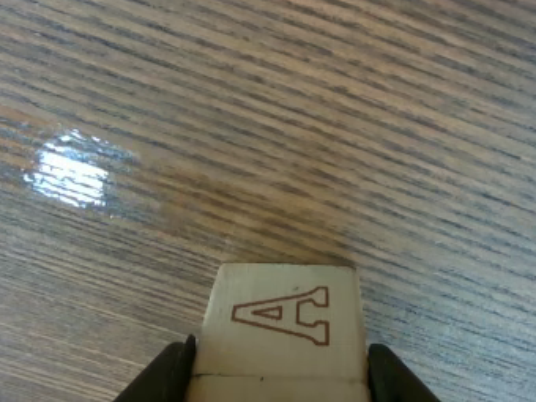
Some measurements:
the top block, width
Around 2.9 centimetres.
